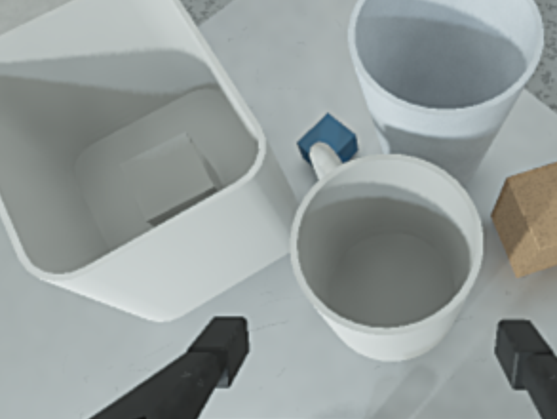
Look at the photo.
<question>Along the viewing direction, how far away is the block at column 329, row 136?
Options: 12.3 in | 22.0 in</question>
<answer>12.3 in</answer>
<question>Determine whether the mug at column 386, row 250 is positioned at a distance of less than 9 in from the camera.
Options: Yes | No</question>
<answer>No</answer>
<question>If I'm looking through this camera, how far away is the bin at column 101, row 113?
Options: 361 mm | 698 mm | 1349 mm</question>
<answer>361 mm</answer>
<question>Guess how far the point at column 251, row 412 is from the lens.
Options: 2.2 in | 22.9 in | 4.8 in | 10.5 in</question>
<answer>10.5 in</answer>
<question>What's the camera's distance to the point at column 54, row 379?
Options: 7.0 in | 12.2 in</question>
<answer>12.2 in</answer>
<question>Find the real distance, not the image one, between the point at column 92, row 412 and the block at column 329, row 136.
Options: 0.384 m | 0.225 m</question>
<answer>0.225 m</answer>
